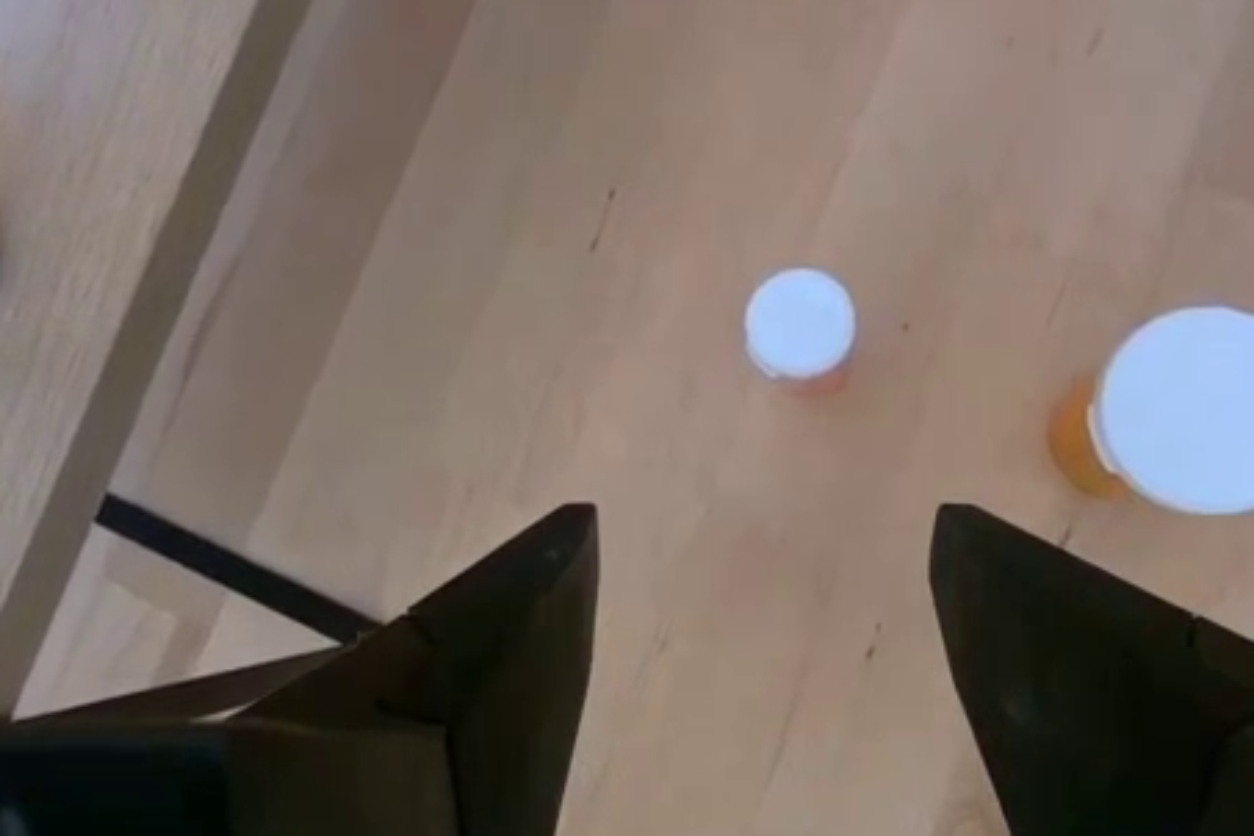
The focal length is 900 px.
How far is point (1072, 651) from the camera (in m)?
0.074
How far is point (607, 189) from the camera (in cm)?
29.8
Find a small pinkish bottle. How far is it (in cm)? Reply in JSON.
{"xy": [798, 308], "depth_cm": 22.0}
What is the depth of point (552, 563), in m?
0.095
